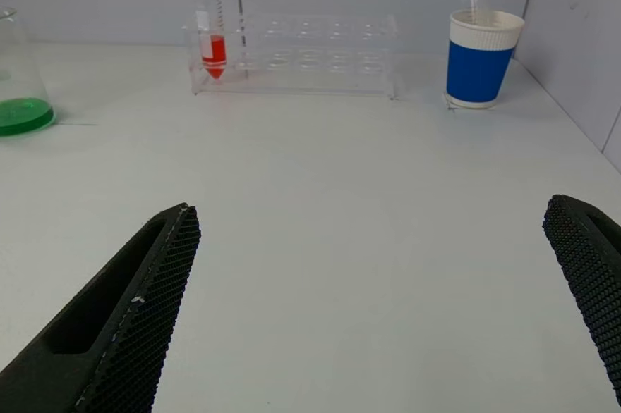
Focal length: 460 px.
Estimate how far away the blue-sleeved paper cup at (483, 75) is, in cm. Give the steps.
Real size: about 8.9 cm
Edges: (481, 108), (487, 25)
Size in the image = sqrt((487 - 481)^2 + (108 - 25)^2) = 83 px
Depth = focal length * real size / size in the image = 460 * 8.9 / 83 = 49.3 cm
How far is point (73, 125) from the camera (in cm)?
46.7
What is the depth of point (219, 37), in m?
0.51
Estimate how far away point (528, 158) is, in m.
0.44
